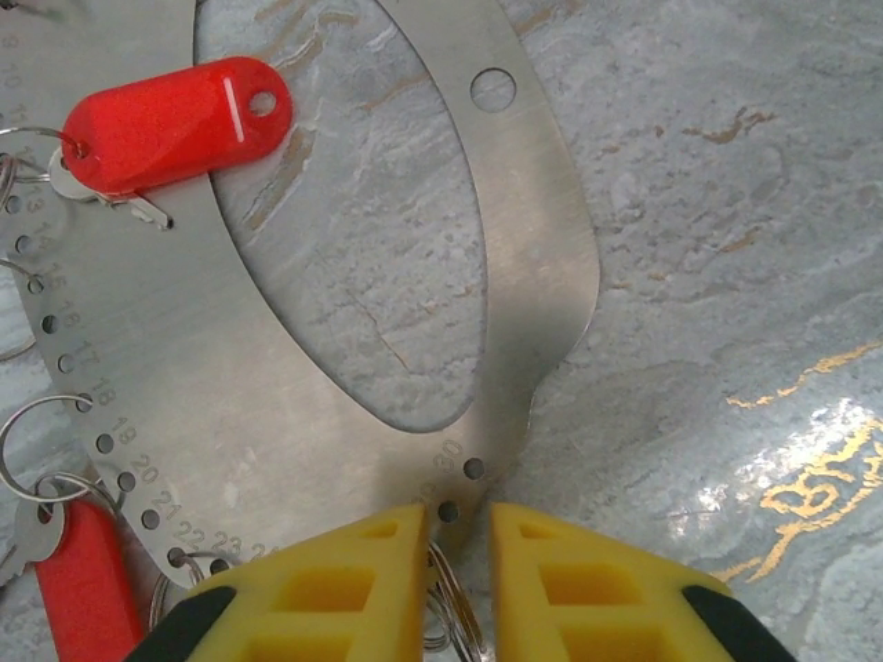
| width across the red tag at x=173, y=127 | 21 millimeters |
| spatial distance the red tag at x=173, y=127 to the perforated plate at x=235, y=440 | 66 millimeters |
| object length the red tag at x=173, y=127 | 50 millimeters |
